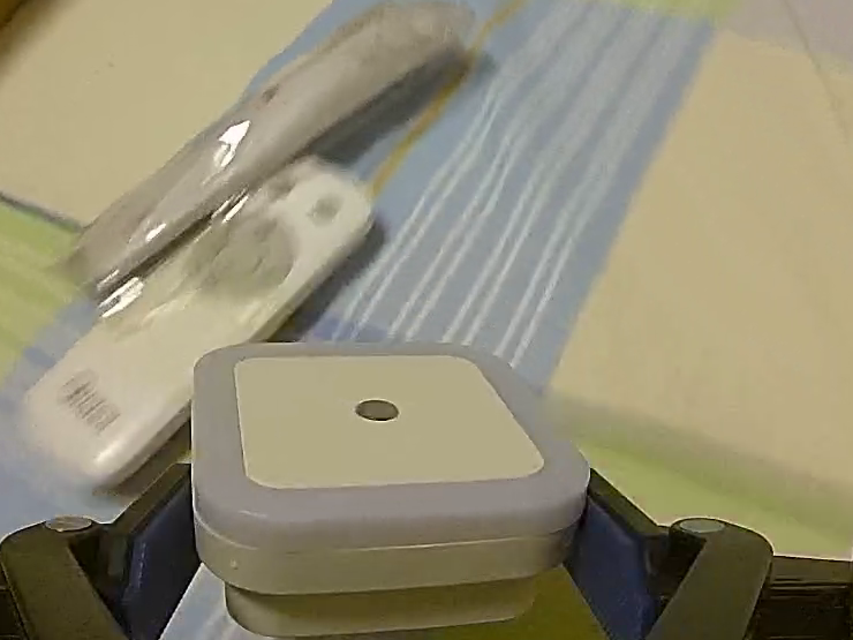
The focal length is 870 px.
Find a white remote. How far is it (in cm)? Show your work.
Pixel: (229, 285)
Opposite edges: (53, 453), (336, 169)
Span in pixels = sqrt((336 - 53)^2 + (453 - 169)^2) = 401 px
True span: about 11.1 cm
Distance = focal length * true span / span in pixels = 870 * 11.1 / 401 = 24.1 cm
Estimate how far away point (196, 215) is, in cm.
24.0
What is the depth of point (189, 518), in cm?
11.6
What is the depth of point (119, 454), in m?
0.203
